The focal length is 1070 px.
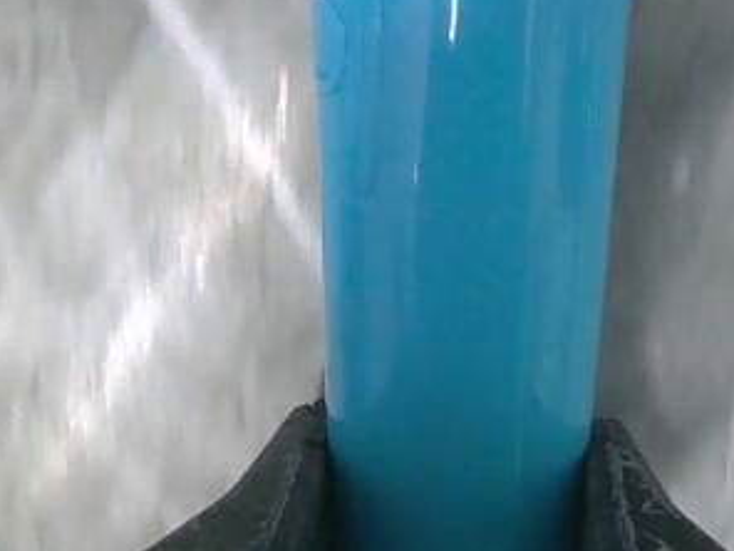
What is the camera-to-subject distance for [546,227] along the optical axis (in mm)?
111

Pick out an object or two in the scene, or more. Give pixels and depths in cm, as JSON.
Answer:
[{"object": "cyan-blue microphone", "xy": [477, 80], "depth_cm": 10.5}]

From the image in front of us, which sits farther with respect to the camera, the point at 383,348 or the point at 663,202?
the point at 663,202

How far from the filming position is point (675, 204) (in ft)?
0.464

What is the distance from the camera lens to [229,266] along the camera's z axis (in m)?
0.151

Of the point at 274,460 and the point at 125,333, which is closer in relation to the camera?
the point at 274,460

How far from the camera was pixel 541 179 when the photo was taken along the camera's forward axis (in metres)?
0.109

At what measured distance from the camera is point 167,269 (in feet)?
0.500

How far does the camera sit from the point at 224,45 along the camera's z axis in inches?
5.60

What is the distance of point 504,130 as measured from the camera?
107 millimetres

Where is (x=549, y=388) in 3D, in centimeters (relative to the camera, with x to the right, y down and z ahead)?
(2.1, 1.3, 11.9)

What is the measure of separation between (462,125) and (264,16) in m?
0.044

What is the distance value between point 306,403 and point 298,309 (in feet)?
0.047

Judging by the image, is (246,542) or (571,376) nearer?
(246,542)

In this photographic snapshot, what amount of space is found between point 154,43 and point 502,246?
0.192 ft

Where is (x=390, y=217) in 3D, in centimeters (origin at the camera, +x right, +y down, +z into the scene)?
(0.3, -0.6, 11.3)

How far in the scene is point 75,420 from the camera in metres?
0.161

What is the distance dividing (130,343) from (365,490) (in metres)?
0.048
